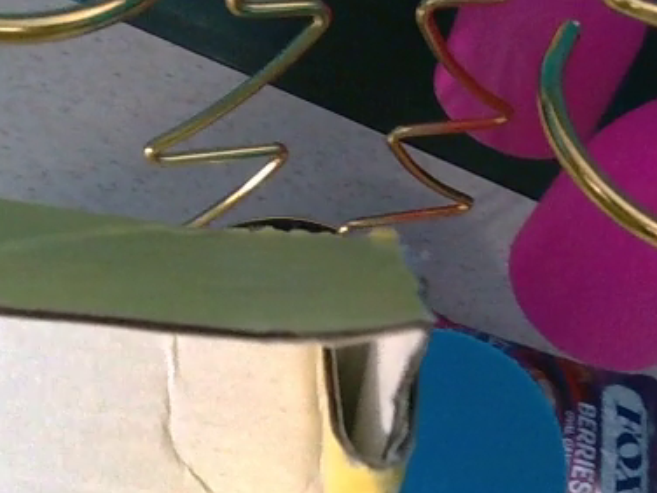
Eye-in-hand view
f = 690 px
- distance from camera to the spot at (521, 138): 30.4 cm
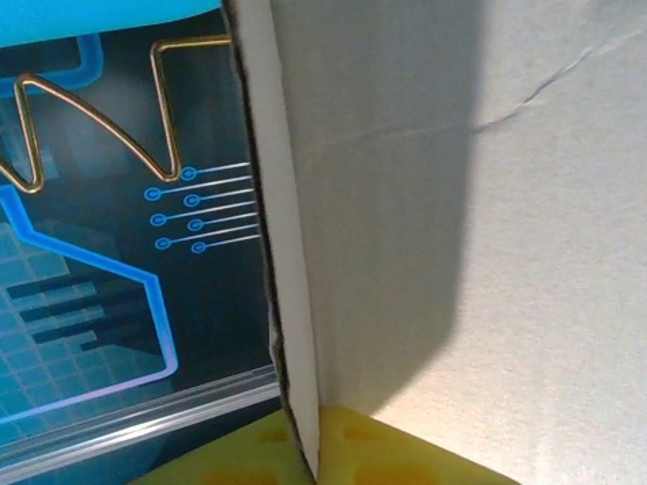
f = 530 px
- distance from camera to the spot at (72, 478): 75.4 cm
